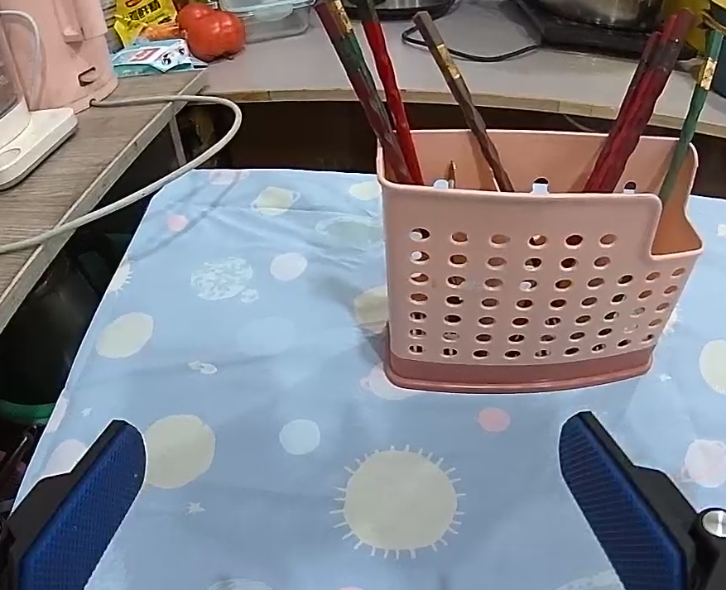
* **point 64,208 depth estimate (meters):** 0.381
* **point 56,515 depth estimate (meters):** 0.069
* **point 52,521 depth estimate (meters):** 0.067
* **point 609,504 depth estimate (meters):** 0.083
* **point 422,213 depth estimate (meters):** 0.231
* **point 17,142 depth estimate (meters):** 0.429
